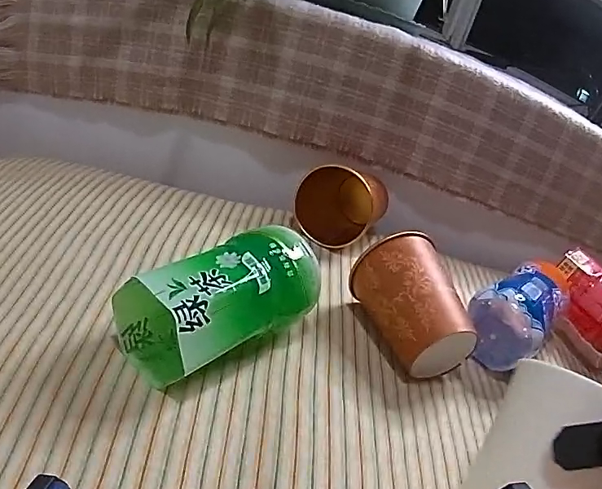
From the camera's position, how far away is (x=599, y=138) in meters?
0.471

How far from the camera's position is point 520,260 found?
1.794 feet

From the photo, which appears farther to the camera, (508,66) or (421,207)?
(508,66)

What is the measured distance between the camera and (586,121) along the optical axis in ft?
1.571

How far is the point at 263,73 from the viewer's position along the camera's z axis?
0.446 metres

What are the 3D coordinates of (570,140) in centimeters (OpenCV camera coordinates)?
(28.3, -12.2, 47.3)

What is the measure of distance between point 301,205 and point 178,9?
214 mm

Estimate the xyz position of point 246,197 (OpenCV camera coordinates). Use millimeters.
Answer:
(-54, -48, 507)

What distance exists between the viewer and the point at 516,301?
0.339 metres

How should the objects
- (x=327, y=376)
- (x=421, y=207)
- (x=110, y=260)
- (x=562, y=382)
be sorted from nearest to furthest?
(x=562, y=382)
(x=327, y=376)
(x=110, y=260)
(x=421, y=207)

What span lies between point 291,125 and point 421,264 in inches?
8.08

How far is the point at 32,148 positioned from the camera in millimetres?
465

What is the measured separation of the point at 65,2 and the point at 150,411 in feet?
1.246

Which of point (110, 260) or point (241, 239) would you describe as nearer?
point (241, 239)

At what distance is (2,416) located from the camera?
0.206 meters

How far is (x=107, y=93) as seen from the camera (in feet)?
1.458

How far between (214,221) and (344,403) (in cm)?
21.2

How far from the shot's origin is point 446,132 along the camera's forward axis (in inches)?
18.63

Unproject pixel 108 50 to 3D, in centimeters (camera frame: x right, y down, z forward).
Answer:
(-17.3, -18.8, 42.3)

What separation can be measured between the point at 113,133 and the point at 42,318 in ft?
0.826

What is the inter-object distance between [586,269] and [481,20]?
92.6 cm

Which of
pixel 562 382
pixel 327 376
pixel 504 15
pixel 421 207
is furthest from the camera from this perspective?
pixel 504 15

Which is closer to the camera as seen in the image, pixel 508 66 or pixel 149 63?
pixel 149 63
